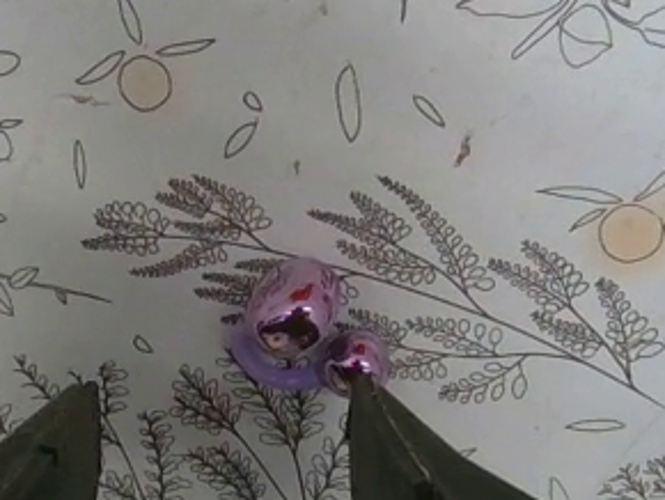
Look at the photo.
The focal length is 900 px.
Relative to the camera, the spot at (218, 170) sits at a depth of 15.9 cm.
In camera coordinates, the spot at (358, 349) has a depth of 16.7 cm.
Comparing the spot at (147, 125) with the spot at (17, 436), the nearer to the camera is the spot at (17, 436).
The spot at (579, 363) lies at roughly 17.4 cm from the camera.
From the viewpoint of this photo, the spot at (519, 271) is 16.8 cm away.
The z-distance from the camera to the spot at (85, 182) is 15.7 cm.
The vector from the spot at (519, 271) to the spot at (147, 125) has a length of 7.2 cm.
